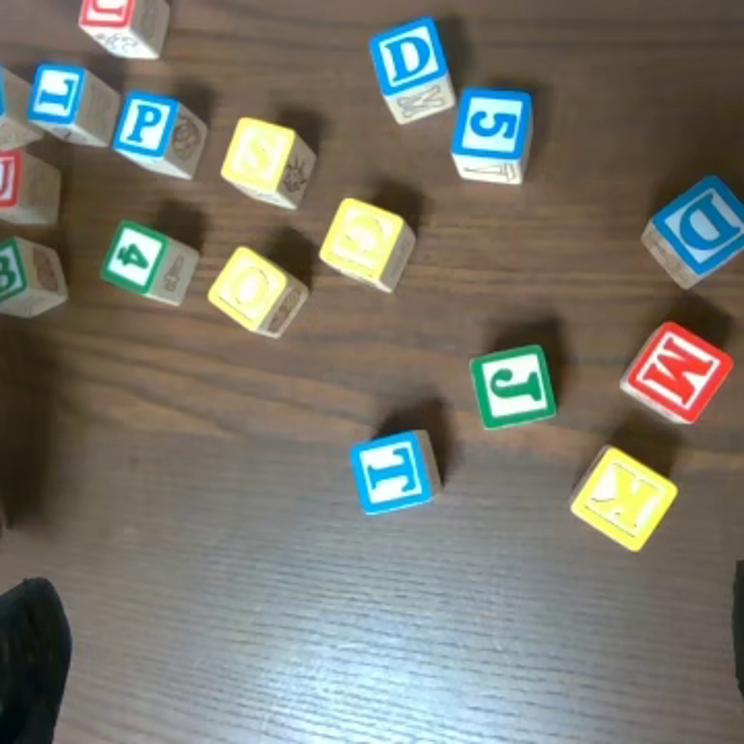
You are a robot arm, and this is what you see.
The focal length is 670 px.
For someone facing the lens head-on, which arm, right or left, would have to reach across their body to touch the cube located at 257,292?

left

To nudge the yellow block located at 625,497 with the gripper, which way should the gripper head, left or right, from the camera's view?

right

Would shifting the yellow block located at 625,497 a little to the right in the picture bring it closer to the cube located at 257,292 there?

no

